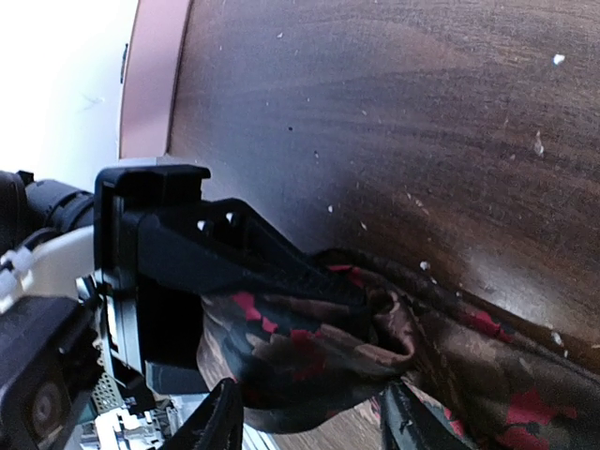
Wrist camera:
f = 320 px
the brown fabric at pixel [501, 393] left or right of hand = right
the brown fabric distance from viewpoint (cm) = 7.5
